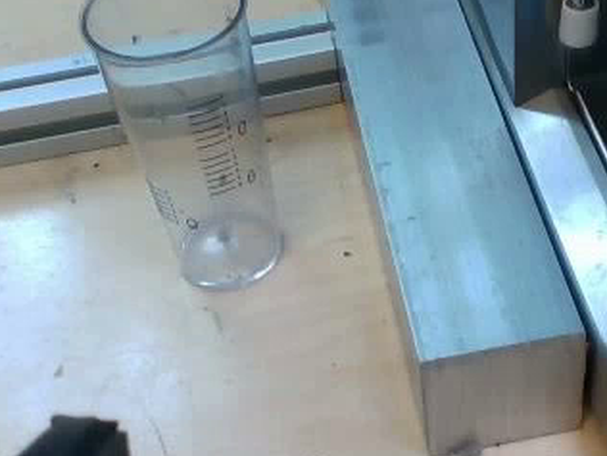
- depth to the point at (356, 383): 15.8 inches
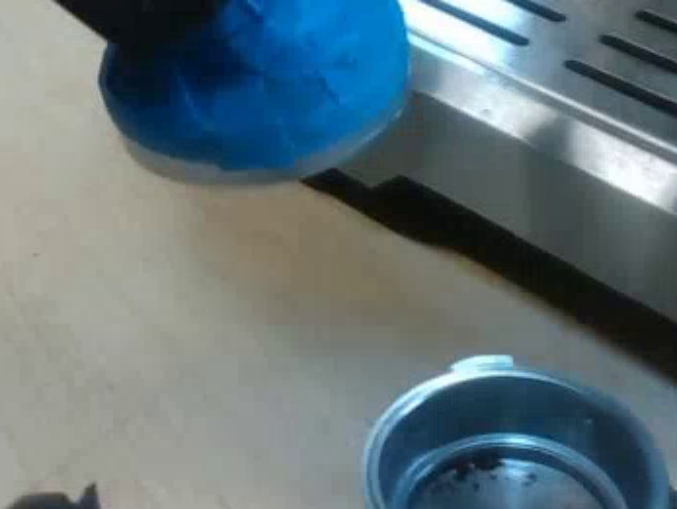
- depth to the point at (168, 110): 7.3 inches
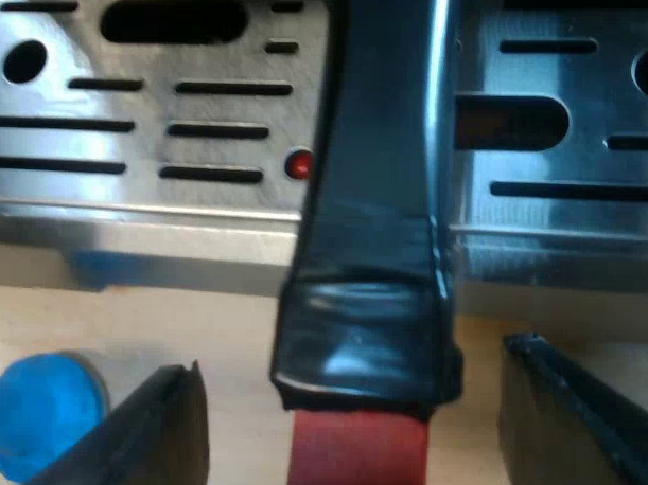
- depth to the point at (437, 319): 3.5 inches
